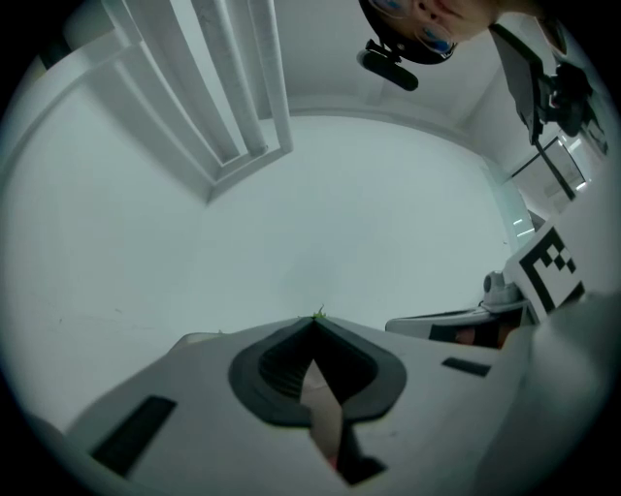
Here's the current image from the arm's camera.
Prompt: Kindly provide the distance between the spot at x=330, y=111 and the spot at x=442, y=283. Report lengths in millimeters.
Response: 1639 mm

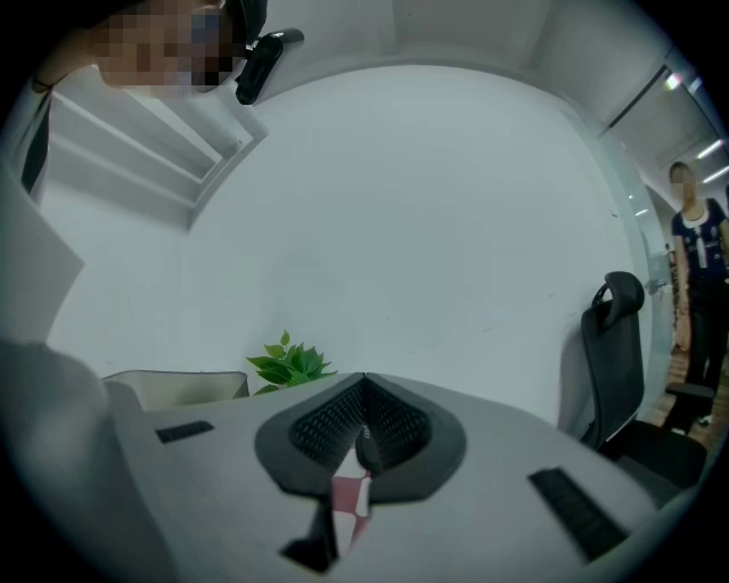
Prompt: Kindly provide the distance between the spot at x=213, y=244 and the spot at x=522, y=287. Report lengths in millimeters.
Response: 1194 mm

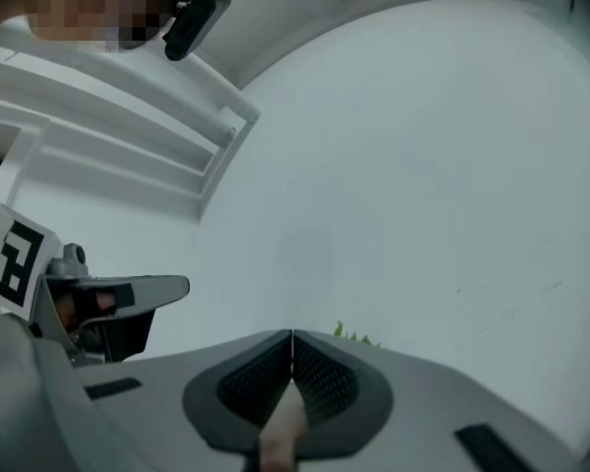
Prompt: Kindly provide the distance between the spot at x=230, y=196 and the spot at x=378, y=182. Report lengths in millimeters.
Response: 633 mm

